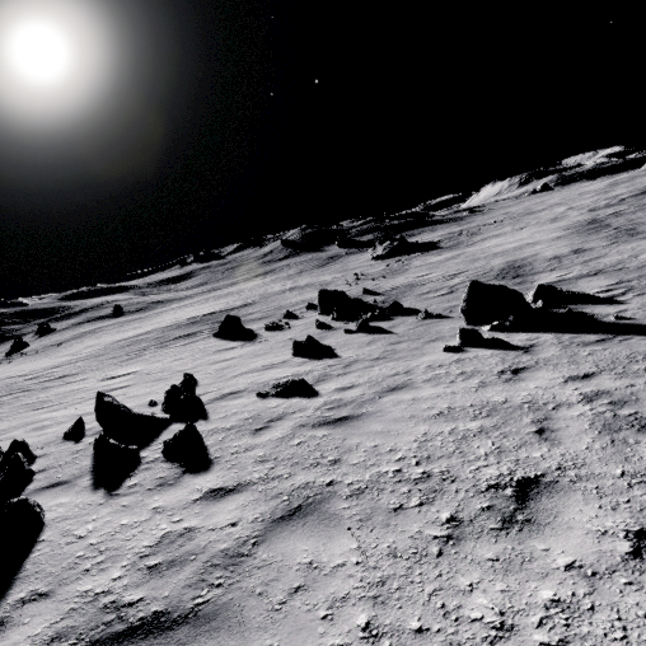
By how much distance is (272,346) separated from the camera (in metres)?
15.9

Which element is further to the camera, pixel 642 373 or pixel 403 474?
pixel 642 373

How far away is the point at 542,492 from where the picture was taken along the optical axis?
12.6 ft

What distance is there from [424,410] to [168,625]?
454 centimetres

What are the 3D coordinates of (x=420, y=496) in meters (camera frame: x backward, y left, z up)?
(-4.07, -0.97, -1.74)

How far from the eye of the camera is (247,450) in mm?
5913

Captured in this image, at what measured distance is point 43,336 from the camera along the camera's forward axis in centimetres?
5303

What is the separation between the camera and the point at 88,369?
813 inches

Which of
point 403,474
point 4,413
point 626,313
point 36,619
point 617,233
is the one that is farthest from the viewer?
point 617,233

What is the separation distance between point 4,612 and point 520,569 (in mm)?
4179

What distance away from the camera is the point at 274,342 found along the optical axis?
54.5ft

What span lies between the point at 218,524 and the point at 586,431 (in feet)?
14.2

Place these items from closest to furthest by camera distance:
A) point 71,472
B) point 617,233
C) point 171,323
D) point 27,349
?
1. point 71,472
2. point 617,233
3. point 171,323
4. point 27,349

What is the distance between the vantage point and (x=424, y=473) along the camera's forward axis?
14.8 ft

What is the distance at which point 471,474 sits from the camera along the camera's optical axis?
433 cm

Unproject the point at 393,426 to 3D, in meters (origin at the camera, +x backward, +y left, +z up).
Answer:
(-5.96, -1.02, -1.53)

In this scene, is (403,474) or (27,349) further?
(27,349)

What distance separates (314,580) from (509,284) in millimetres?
17685

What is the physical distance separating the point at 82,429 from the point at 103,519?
16.3 feet

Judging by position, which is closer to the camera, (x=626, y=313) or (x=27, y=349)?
(x=626, y=313)

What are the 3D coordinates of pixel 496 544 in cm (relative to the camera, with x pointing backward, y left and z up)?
(-324, -137, -177)

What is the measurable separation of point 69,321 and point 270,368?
6403 cm

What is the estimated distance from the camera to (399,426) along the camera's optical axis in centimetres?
592
